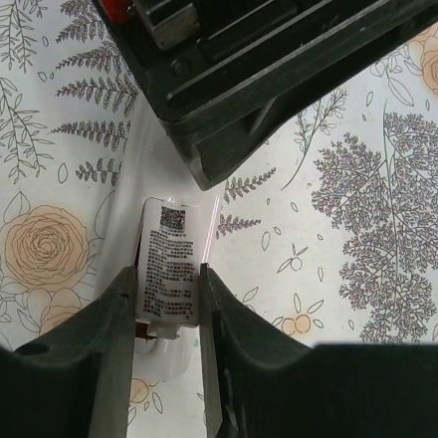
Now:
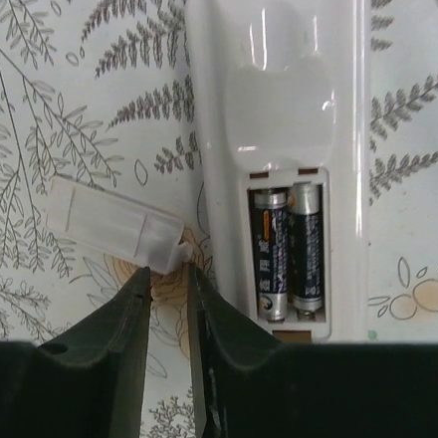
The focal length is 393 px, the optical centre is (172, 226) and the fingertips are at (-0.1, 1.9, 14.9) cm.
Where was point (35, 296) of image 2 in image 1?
out of view
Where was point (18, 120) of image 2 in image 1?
out of view
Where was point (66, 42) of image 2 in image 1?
[42, 64]
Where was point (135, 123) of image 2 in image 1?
[72, 137]
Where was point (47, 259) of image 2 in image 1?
out of view
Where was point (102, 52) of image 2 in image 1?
[67, 82]
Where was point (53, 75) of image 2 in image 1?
[21, 79]
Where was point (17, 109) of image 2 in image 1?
out of view
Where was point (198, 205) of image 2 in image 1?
[98, 211]
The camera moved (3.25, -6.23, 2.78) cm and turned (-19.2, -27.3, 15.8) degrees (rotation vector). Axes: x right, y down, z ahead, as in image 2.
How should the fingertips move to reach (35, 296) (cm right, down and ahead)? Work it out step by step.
Match in image 1: out of view, so can't triangulate
Depth by eye ≈ 17.6 cm
Right of the camera = (x - centre x) · depth / focal length = (35 - 172) · 17.6 / 393 = -6.1 cm
Down from the camera = (y - centre y) · depth / focal length = (296 - 226) · 17.6 / 393 = 3.1 cm
Offset = (right, down, depth) - fingertips = (-6.1, 3.1, 17.6) - (-0.1, 1.9, 14.9) = (-6.0, 1.2, 2.7) cm
Between the fingers? no
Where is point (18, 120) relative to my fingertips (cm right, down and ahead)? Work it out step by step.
Match in image 1: out of view, so can't triangulate
Depth by eye ≈ 14.9 cm
Right of the camera = (x - centre x) · depth / focal length = (18 - 172) · 14.9 / 393 = -5.8 cm
Down from the camera = (y - centre y) · depth / focal length = (120 - 226) · 14.9 / 393 = -4.0 cm
Offset = (right, down, depth) - fingertips = (-5.8, -4.0, 14.9) - (-0.1, 1.9, 14.9) = (-5.7, -5.9, 0.0) cm
Between the fingers? no
